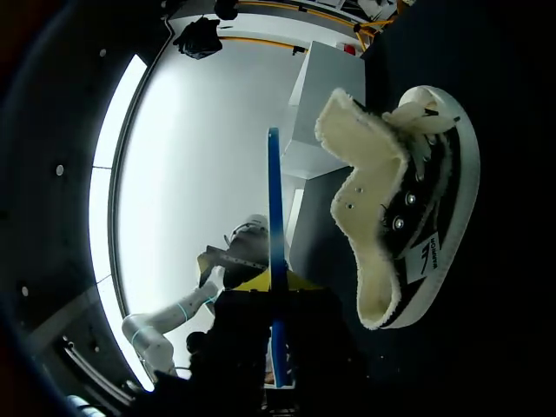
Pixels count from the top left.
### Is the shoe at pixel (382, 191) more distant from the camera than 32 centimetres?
Nope

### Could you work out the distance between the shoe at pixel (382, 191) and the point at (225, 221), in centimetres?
153.5

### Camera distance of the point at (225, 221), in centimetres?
156.4

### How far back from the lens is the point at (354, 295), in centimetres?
25.2

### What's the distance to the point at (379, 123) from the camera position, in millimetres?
87

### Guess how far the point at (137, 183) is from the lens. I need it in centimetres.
144.4

